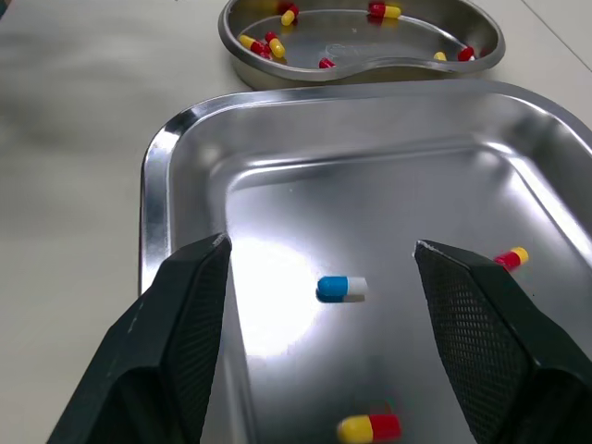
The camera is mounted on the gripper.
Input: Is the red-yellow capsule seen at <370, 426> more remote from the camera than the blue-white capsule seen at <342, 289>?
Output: No.
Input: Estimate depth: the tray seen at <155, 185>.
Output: Around 13.9 centimetres.
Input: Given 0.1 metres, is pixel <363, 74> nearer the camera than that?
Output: No.
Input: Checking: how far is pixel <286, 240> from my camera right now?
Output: I'd say 16.1 centimetres.
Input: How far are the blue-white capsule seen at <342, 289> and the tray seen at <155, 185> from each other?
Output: roughly 8.4 centimetres
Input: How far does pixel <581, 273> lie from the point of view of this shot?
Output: 16.7 centimetres.
